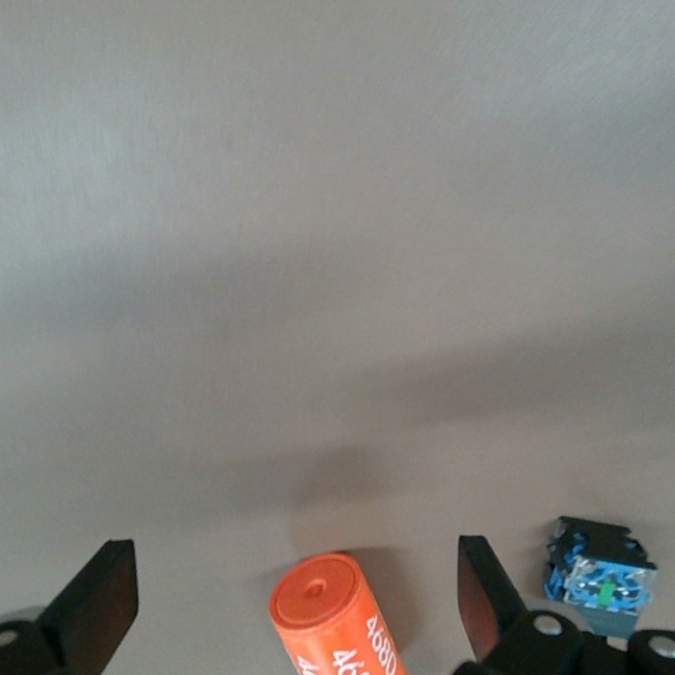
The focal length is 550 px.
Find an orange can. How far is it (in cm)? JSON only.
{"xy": [325, 615], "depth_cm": 23.0}
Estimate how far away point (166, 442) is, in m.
0.252
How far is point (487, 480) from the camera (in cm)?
24.5
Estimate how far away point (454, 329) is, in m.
0.223
